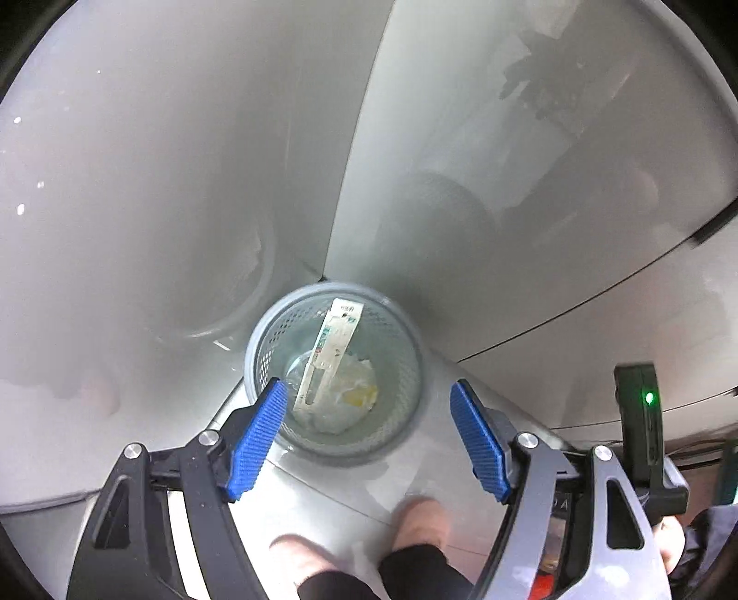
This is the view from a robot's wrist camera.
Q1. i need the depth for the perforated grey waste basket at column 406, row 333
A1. Maybe 0.440 m.

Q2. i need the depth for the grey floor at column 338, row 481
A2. Maybe 0.519 m.

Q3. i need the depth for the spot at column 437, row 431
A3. Maybe 0.607 m.

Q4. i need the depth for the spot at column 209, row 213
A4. Maybe 0.155 m.

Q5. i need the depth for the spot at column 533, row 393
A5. Maybe 0.530 m.

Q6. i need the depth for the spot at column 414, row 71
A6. Maybe 0.186 m.

